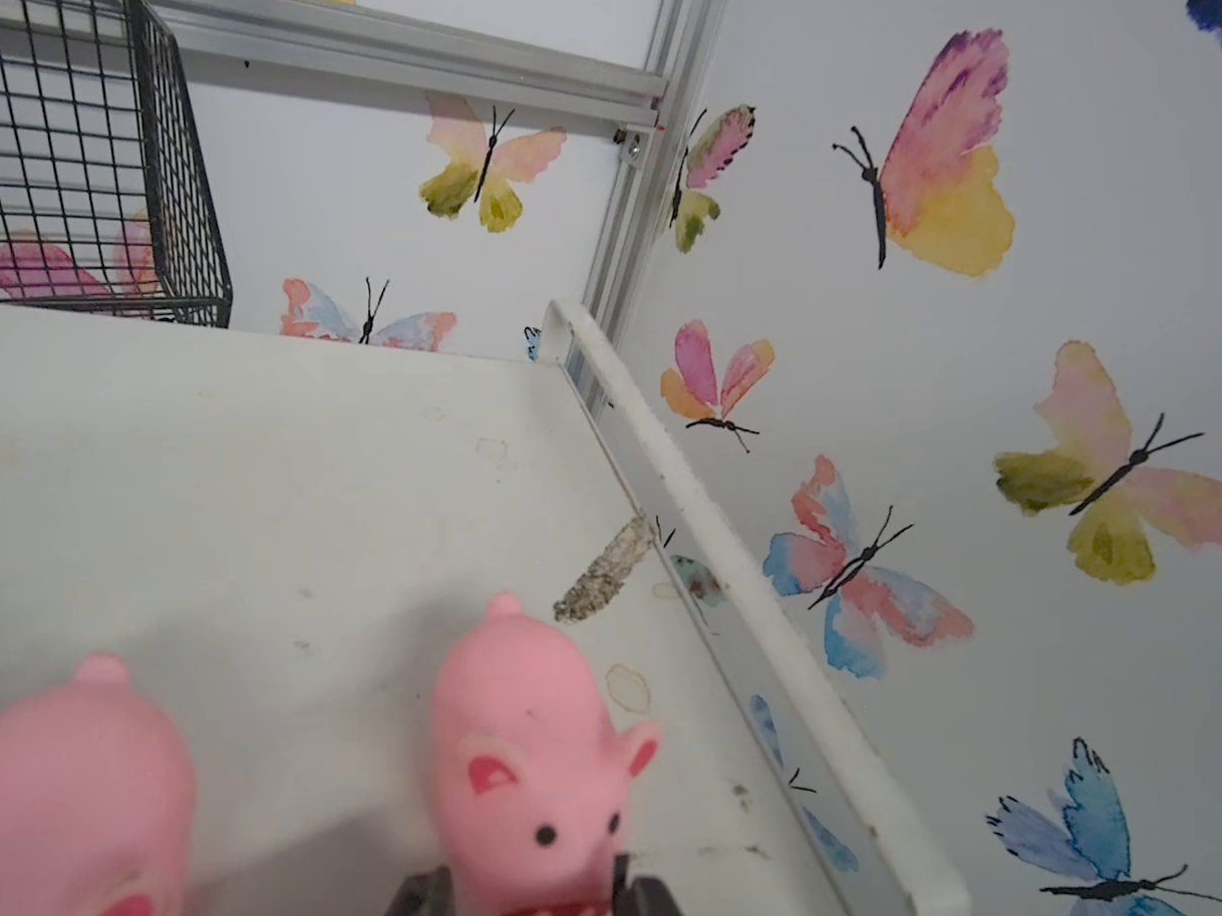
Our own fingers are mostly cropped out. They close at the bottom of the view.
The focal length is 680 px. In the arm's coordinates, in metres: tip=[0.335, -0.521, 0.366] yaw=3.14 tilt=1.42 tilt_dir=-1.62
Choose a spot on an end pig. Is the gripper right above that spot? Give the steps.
End pig: pixel (528, 749)
Where the gripper would land: (526, 901)
Error right in the image ≈ -0.004 m
Error up in the image ≈ 0.011 m
Image right, in the arm's axes = (cos(yaw), sin(yaw)) = (cos(3.14), sin(3.14)) = (-1.000, 0.002)
Image up, in the arm's axes = (-sin(yaw), cos(yaw)) = (-0.002, -1.000)
Move = error right * image right + error up * image up = -0.004 * (-1.000, 0.002) + 0.011 * (-0.002, -1.000) = (0.004, -0.011) m
Goal = tip + move = (0.335, -0.521) + (0.004, -0.011) = (0.339, -0.532) m
Length of the move = sqrt(0.004^2 + (-0.011)^2) = 0.012 m
Lined up (within 0.02 m)? 0.012 < 0.02, so yes
